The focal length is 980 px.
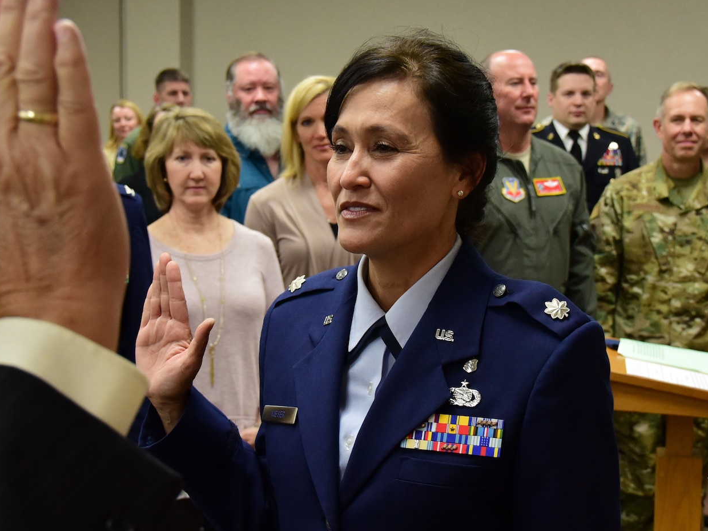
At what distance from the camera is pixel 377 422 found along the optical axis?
147 centimetres

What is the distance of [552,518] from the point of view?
1.39m

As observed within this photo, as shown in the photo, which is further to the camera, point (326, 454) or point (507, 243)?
point (507, 243)

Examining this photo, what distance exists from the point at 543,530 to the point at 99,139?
93 centimetres

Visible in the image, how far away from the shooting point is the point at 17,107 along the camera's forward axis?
0.72m

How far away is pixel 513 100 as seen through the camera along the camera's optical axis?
4.10 metres

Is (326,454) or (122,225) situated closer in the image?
(122,225)

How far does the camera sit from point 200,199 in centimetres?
329

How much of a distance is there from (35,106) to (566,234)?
11.4ft

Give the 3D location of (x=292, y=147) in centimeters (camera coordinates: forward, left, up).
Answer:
(373, 23, 45)

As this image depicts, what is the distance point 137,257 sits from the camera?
276cm

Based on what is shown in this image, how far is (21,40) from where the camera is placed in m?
0.73

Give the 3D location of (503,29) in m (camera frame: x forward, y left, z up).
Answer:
(9.31, -1.43, 2.25)

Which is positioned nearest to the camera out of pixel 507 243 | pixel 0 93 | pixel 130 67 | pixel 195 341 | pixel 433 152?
pixel 0 93

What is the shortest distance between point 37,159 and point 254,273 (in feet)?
8.22

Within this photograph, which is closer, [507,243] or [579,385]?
[579,385]

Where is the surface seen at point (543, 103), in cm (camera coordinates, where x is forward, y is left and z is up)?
(944, -183, 157)

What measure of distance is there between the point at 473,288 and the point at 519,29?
811cm

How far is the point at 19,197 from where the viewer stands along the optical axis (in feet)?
2.38

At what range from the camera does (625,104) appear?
351 inches

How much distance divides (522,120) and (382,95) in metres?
2.54

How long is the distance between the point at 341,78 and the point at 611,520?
86 centimetres

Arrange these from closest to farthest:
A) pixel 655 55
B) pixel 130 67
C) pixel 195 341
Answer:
pixel 195 341
pixel 655 55
pixel 130 67
